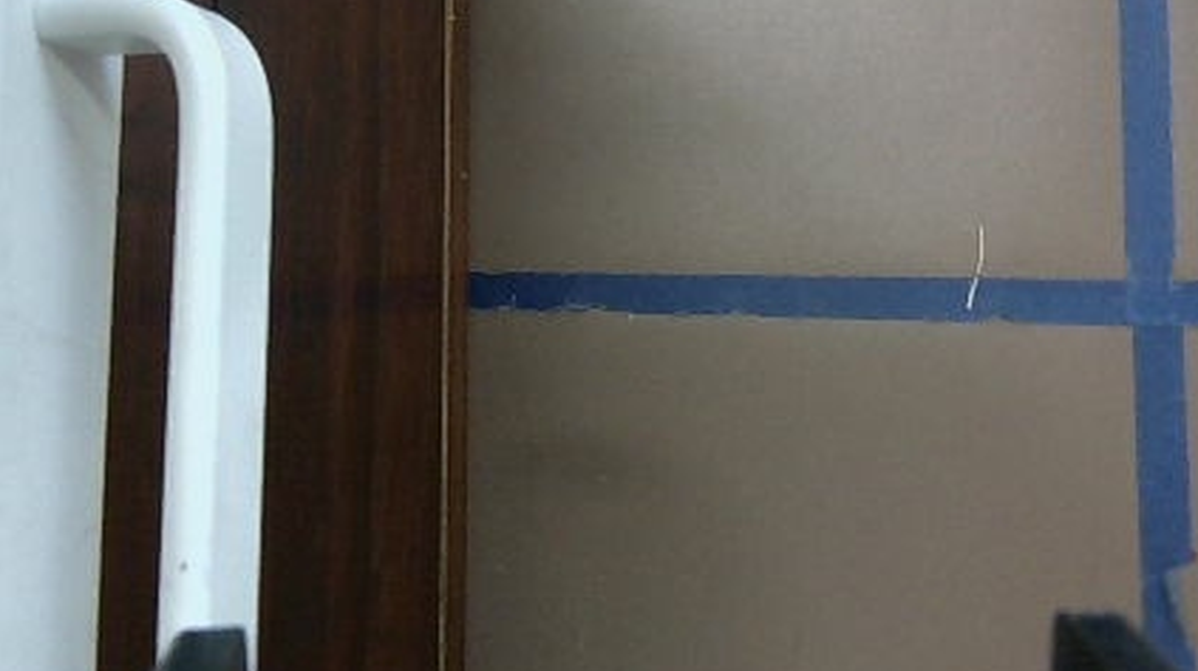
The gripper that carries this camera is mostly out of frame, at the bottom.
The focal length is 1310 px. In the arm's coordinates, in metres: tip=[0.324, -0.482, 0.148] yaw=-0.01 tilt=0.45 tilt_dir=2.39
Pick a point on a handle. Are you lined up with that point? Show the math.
Handle: at (63, 18)
Going straight down, the gripper lands at: (823, 549)
Offset right in the image ≈ -0.075 m
Offset up in the image ≈ 0.085 m
Image right, in the arm's axes = (cos(yaw), sin(yaw)) = (cos(-0.01), sin(-0.01)) = (1.000, -0.010)
Image up, in the arm's axes = (-sin(yaw), cos(yaw)) = (0.010, 1.000)
Move = offset right · image right + offset up · image up = -0.075 · (1.000, -0.010) + 0.085 · (0.010, 1.000) = (-0.074, 0.086) m
New position = tip + move = (0.324, -0.482) + (-0.074, 0.086) = (0.250, -0.396) m
Length of the move = √((-0.074)² + 0.086²) = 0.113 m
Lined up (within 0.02 m)? 0.113 ≥ 0.02, so no
